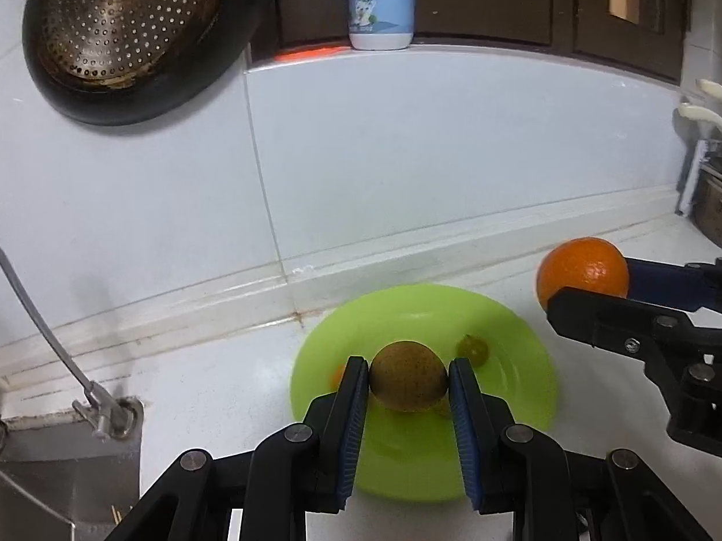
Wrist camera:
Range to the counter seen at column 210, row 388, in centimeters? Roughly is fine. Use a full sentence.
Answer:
The counter seen at column 210, row 388 is at a depth of 28 centimeters.
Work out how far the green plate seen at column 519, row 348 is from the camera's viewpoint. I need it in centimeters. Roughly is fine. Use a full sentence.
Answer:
From the viewpoint of this photo, the green plate seen at column 519, row 348 is 30 centimeters away.
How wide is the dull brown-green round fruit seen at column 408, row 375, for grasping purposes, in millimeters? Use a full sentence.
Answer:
In reality, the dull brown-green round fruit seen at column 408, row 375 is 26 millimeters wide.
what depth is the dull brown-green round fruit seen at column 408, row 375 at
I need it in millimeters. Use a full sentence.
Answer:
The dull brown-green round fruit seen at column 408, row 375 has a depth from the camera of 111 millimeters.
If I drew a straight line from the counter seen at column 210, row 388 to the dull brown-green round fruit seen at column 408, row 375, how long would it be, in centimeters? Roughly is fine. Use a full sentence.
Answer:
Measured point to point, the counter seen at column 210, row 388 and the dull brown-green round fruit seen at column 408, row 375 are 26 centimeters apart.
